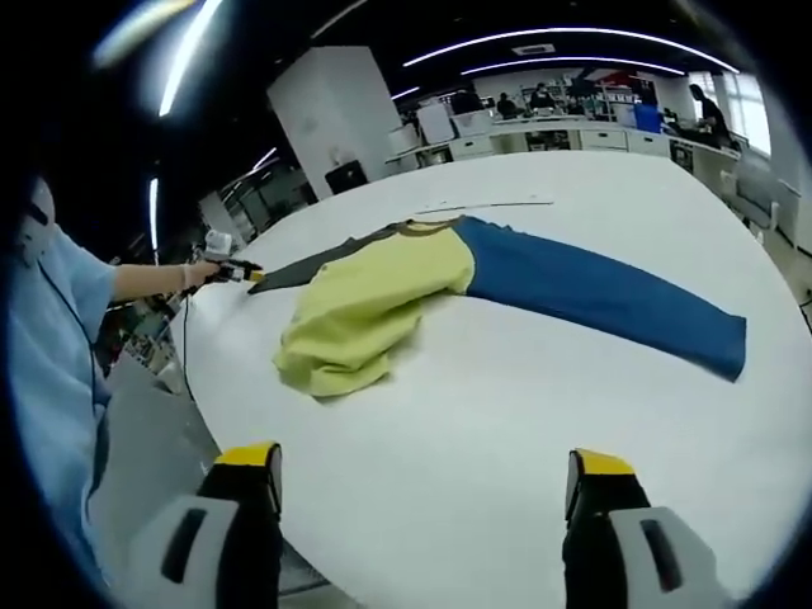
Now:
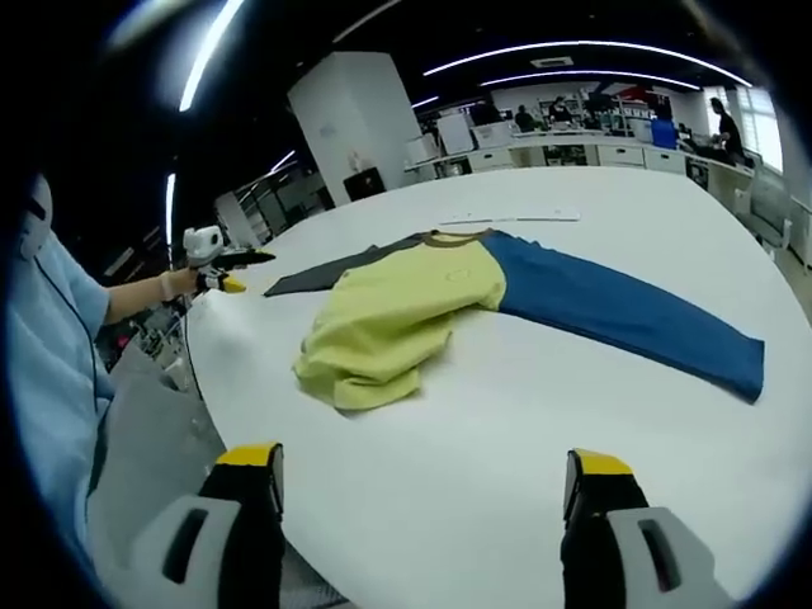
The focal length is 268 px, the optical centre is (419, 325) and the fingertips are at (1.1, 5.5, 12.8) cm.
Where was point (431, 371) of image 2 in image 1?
[401, 355]
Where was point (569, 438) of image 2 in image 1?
[545, 422]
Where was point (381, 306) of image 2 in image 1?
[355, 296]
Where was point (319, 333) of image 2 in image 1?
[296, 325]
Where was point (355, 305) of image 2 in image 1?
[331, 296]
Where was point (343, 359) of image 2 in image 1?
[317, 349]
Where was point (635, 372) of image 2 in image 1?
[610, 352]
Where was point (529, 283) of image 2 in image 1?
[499, 267]
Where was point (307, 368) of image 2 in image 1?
[285, 359]
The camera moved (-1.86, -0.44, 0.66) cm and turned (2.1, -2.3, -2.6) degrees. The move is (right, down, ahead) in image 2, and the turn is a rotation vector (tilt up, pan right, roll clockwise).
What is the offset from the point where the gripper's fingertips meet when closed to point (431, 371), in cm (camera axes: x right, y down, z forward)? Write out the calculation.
Match in image 1: (401, 355)
Lens distortion: small
With the camera's turn undone = (401, 355) rotated by (-2.1, 2.3, 2.6) degrees = (410, 364)
Parallax in x = 410 − 431 = -21 px
Pixels from centre = 410 − 419 = -9 px
Depth = (focal length × move right − pixels from centre × move ahead) / parallax = (268 × (-1.86) − (-9) × 0.66) / (-21) = (-498.48 − (-5.94)) / (-21) = -492.54 / (-21) = 23.5 cm
Right of the camera = (x − centre x) × depth / focal length = (431 − 419) × 23.5 / 268 = 1.1 cm
Down from the camera = (y − centre y) × depth / focal length = (371 − 325) × 23.5 / 268 = 4.0 cm
From the fingertips = (right, down, depth) − fingertips = (1.1, 4.0, 23.5) − (1.1, 5.5, 12.8) = (0.0, -1.5, 10.7) cm
Is that point where the fingertips would close? no
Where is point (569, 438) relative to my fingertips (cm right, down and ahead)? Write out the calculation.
Match in image 1: (545, 422)
Lens distortion: too large to triangulate
Depth by eye ≈ 14.9 cm
Right of the camera ≈ 10.1 cm
Down from the camera ≈ 7.6 cm
From the fingertips = (right, down, depth) − fingertips = (10.1, 7.6, 14.9) − (1.1, 5.5, 12.8) = (9.0, 2.1, 2.1) cm
Is that point where the fingertips would close? no
